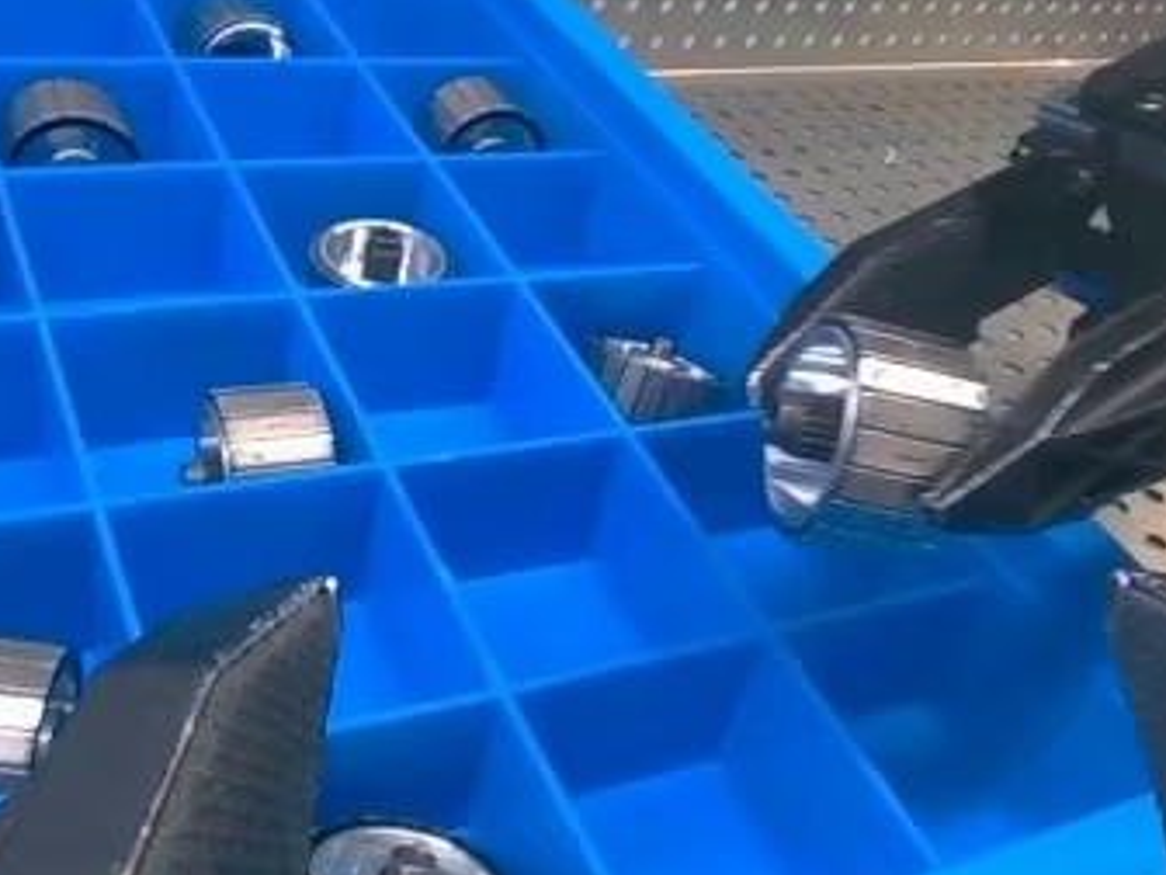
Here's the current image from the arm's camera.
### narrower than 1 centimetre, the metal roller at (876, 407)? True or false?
false

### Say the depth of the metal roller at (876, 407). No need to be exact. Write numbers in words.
twenty centimetres

